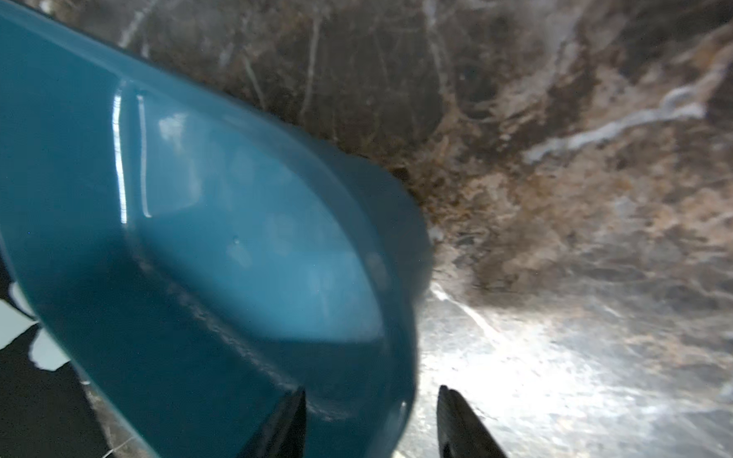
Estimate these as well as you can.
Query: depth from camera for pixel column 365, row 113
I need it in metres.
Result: 0.115
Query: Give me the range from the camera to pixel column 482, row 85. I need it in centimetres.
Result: 9.4
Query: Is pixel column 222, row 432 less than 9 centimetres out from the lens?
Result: no
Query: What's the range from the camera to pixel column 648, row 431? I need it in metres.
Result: 0.092
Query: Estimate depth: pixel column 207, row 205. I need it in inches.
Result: 6.6
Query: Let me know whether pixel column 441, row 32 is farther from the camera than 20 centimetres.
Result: no
